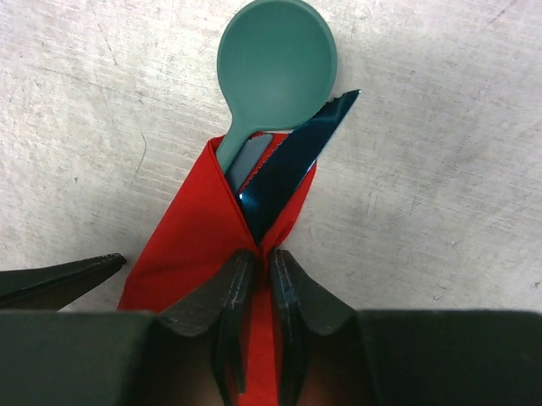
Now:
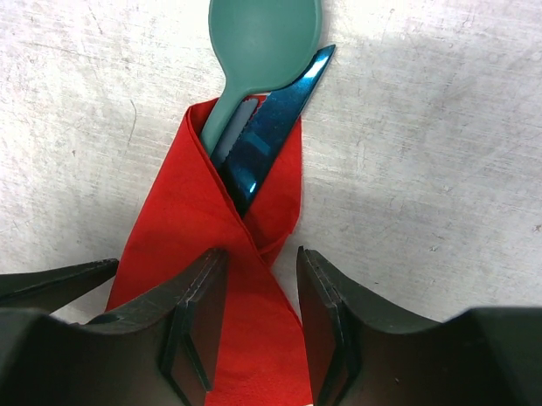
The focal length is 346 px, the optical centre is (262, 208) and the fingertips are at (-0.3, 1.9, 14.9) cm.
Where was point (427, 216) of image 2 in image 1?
[432, 268]
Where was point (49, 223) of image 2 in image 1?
[43, 248]
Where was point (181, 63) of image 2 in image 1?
[197, 101]
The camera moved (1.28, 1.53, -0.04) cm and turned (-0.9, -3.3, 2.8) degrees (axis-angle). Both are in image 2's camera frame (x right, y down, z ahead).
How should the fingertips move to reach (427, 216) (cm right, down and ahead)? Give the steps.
Same point in image 1: (432, 268)
Lens distortion: small
Without the rotation = (432, 268) rotated by (0.9, 3.3, -2.8) degrees = (460, 255)
Parallax in y = 255 − 216 = 39 px
Pixels from centre = 255 − 208 = 47 px
Depth = (focal length × move down − pixels from centre × move ahead) / parallax = (346 × 1.53 − 47 × (-0.04)) / 39 = (529.38 − (-1.88)) / 39 = 531.26 / 39 = 13.6 cm
Right of the camera = (x − centre x) × depth / focal length = (427 − 262) × 13.6 / 346 = 6.5 cm
Down from the camera = (y − centre y) × depth / focal length = (216 − 208) × 13.6 / 346 = 0.3 cm
Offset = (right, down, depth) − fingertips = (6.5, 0.3, 13.6) − (-0.3, 1.9, 14.9) = (6.8, -1.6, -1.3) cm
Between the fingers? no
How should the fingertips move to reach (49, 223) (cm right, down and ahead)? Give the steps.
Same point in image 1: (43, 248)
Lens distortion: small
Without the rotation = (43, 248) rotated by (0.9, 3.3, -2.8) degrees = (72, 251)
Parallax in y = 251 − 223 = 28 px
Pixels from centre = 251 − 208 = 43 px
Depth = (focal length × move down − pixels from centre × move ahead) / parallax = (346 × 1.53 − 43 × (-0.04)) / 28 = (529.38 − (-1.72)) / 28 = 531.1 / 28 = 19.0 cm
Right of the camera ≈ -11.9 cm
Down from the camera ≈ 0.9 cm
Offset = (right, down, depth) − fingertips = (-11.9, 0.9, 19.0) − (-0.3, 1.9, 14.9) = (-11.6, -1.0, 4.1) cm
Between the fingers? no
